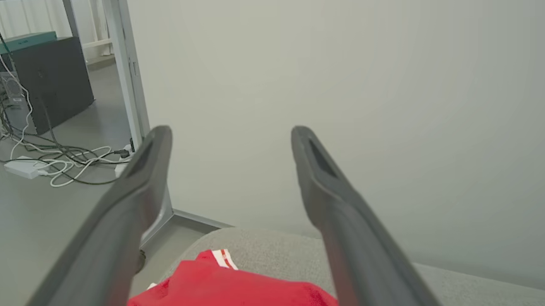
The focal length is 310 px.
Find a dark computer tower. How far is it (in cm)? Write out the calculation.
Pixel: (47, 65)
Endpoints: (31, 46), (54, 127)
Apparent size = √((54 − 31)² + (127 − 46)²) = 84 px
True size ≈ 44.8 cm
Distance = focal length × true size ÷ apparent size = 310 × 44.8 ÷ 84 = 165.3 cm
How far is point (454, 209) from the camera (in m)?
0.551
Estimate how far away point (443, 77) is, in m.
0.487
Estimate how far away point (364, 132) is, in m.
0.576
